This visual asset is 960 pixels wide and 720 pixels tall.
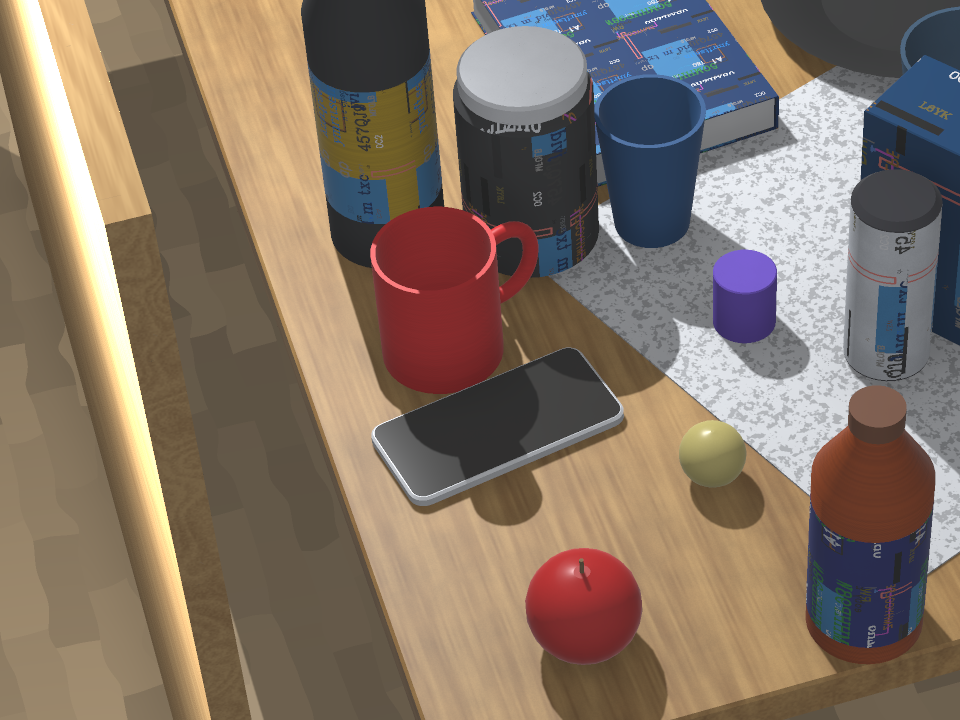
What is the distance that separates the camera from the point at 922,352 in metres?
1.692

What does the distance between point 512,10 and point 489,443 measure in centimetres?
38.4

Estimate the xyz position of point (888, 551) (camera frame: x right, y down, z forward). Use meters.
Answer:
(0.218, 0.102, 1.488)

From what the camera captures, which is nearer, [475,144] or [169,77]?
[475,144]

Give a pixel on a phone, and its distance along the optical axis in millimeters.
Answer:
(496, 426), 1688 millimeters

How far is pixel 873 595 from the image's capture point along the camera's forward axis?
151.4 centimetres

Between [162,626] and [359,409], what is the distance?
28.6 cm

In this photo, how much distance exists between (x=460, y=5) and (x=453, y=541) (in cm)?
49.8

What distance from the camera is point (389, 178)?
1.745 metres

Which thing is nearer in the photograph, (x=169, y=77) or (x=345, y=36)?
(x=345, y=36)

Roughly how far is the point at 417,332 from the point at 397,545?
13.4 cm

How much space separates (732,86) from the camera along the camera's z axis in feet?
6.096

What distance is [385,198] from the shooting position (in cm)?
175.6

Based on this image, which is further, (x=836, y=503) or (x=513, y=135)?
(x=513, y=135)

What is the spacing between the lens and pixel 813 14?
6.358 feet

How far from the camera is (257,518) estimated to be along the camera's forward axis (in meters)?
2.516

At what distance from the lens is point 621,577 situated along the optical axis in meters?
1.542

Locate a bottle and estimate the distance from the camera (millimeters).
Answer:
(869, 533), 1477 millimeters

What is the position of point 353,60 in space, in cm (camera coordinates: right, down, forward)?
(-7.6, -18.0, 167.5)
